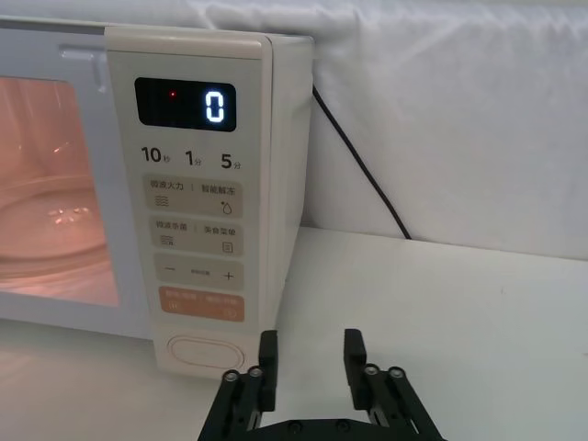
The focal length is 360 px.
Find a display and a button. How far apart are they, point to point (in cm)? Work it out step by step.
Display: at (168, 103), depth ≈ 18.4 cm
Button: at (186, 270), depth ≈ 23.2 cm
Gap in the image plane ≈ 9.2 cm
Depth gap = 23.2 − 18.4 = 4.8 cm
Distance = √(gap in the image plane² + depth gap²) = √(9.2² + 4.8²) = 10.4 cm
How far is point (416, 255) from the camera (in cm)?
48.6
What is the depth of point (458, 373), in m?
0.319
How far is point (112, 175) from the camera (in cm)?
20.8
